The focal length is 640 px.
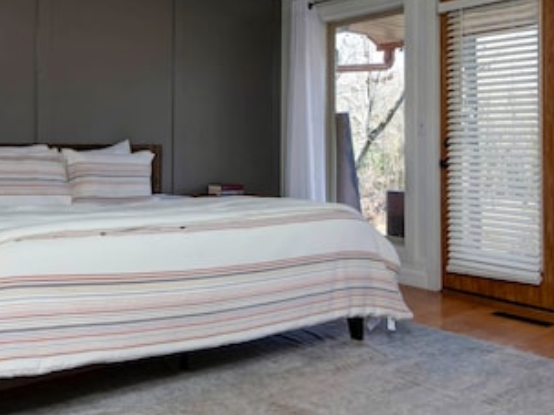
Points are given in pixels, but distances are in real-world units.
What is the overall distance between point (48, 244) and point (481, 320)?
263 cm

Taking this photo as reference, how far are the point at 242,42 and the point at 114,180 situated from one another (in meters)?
2.07

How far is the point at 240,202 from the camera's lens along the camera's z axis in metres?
3.56

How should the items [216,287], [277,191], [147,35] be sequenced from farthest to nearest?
1. [277,191]
2. [147,35]
3. [216,287]

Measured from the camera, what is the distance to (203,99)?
5.33 m

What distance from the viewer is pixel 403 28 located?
488 centimetres

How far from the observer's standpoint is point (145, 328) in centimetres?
249

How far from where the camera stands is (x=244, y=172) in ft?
18.6

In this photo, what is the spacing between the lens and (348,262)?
3207mm

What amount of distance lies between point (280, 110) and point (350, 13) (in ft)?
3.78

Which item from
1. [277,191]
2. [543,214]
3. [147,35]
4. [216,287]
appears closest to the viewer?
[216,287]

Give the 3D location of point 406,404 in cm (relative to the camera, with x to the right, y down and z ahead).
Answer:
(49, 74, 256)

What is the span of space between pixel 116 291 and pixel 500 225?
9.14ft

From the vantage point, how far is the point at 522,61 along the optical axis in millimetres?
4108

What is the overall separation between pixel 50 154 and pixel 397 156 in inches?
103

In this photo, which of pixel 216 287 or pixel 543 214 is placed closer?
pixel 216 287

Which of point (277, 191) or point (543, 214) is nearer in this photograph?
point (543, 214)

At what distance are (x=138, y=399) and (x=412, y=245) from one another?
2.79 metres

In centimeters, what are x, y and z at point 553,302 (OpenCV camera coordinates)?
(167, 56, 402)

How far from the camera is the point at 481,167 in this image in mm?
4363

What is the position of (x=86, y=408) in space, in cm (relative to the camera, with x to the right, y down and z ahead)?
(-72, 75, 249)

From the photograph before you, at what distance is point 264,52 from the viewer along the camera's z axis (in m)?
5.73
